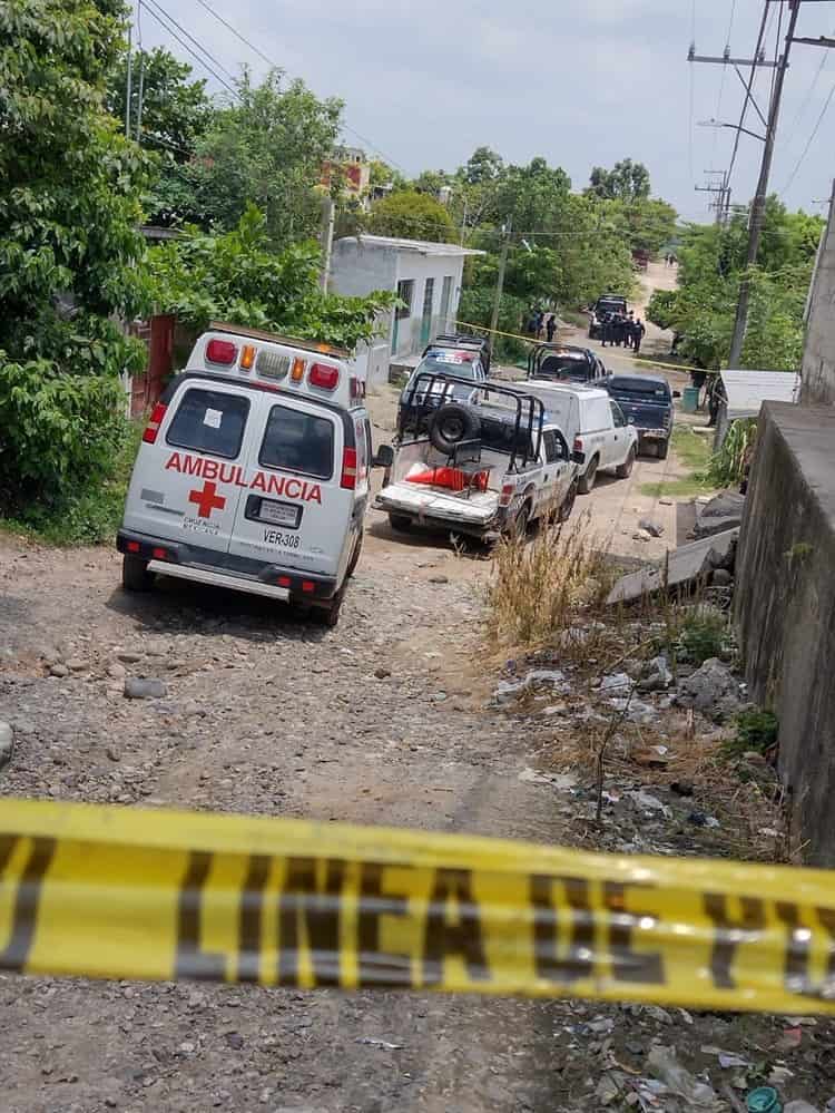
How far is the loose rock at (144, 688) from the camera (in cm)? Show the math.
Endpoints: (123, 688), (166, 688)
Actual size: about 29.6 cm
Apparent size = 166 - 123 = 43 px
Focal length: about 1230 px
Distance = focal length * actual size / apparent size = 1230 * 29.6 / 43 = 846.7 cm
